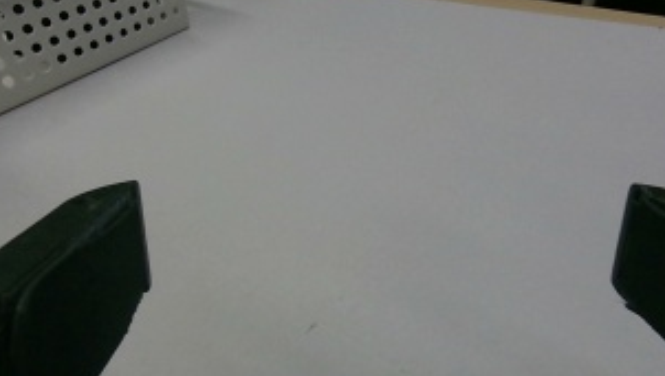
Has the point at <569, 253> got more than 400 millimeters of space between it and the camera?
No

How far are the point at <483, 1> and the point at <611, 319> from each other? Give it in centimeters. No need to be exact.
About 42 centimeters

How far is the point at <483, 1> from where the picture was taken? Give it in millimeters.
About 525 millimeters

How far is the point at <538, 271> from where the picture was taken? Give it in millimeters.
About 220 millimeters

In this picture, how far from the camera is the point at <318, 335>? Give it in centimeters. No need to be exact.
About 21 centimeters

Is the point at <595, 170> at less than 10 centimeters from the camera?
No

